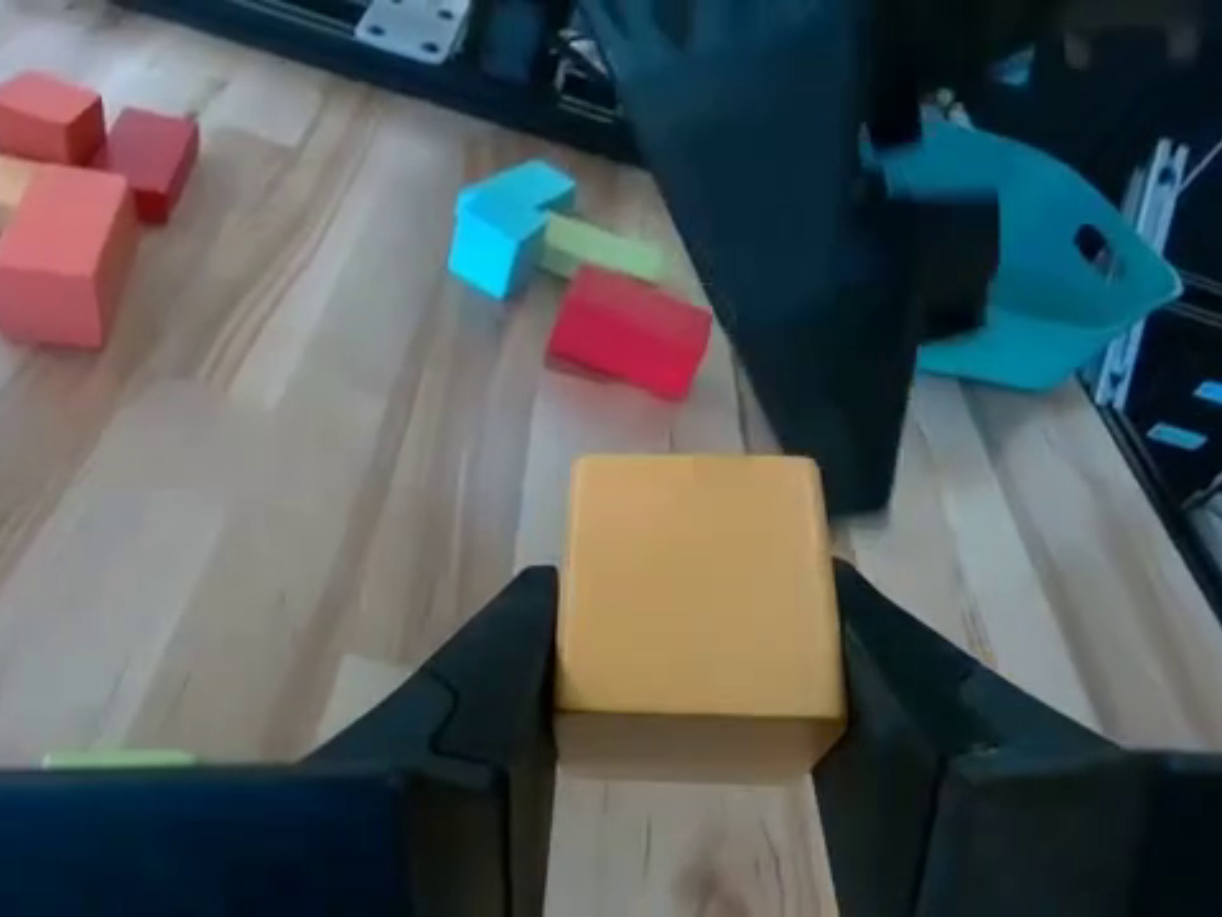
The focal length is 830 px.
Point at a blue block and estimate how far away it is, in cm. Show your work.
Position in the image: (497, 243)
Edge pixels: (479, 289), (510, 203)
Size in pixels = √((510 - 479)² + (289 - 203)²) = 91 px
Real size ≈ 4.0 cm
Depth = focal length × real size / size in pixels = 830 × 4.0 / 91 = 36.5 cm
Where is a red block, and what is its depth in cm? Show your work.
Position in the image: (632, 332)
Edge pixels: (564, 306), (702, 358)
Size in pixels = √((702 - 564)² + (358 - 306)²) = 147 px
Real size ≈ 6.0 cm
Depth = focal length × real size / size in pixels = 830 × 6.0 / 147 = 33.9 cm
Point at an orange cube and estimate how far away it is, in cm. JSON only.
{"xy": [44, 113], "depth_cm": 30.5}
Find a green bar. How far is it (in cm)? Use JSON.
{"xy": [581, 243], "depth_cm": 38.7}
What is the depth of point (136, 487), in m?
0.246
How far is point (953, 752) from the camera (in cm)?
6.3
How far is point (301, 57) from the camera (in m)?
0.451
